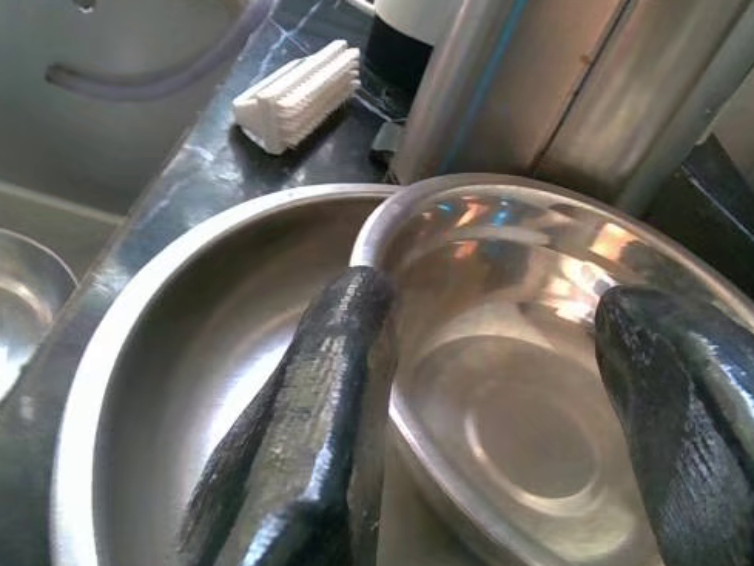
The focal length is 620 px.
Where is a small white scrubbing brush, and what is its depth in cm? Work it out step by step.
Pixel: (298, 94)
Edges: (280, 67), (325, 120)
Apparent size = sqrt((325 - 280)**2 + (120 - 67)**2) = 70 px
Physical size ~ 3.0 cm
Depth = focal length * physical size / apparent size = 620 * 3.0 / 70 = 26.6 cm
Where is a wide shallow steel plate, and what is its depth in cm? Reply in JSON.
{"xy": [165, 378], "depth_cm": 15.0}
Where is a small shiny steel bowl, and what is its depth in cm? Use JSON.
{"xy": [565, 407], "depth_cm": 19.5}
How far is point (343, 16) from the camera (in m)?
0.382
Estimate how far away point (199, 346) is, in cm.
16.6
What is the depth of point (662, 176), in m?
0.250
